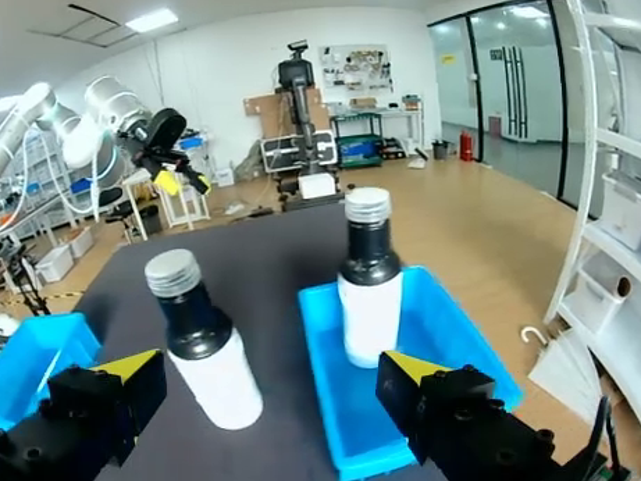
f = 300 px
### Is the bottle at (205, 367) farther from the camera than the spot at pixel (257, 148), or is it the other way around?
the spot at pixel (257, 148)

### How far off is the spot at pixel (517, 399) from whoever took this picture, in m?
0.181 metres

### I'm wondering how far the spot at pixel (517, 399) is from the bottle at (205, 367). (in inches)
10.5 inches

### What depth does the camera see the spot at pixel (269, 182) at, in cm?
367.3 centimetres

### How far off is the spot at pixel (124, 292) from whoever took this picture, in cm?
49.5 centimetres

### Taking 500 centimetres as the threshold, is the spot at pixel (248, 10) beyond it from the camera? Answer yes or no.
no

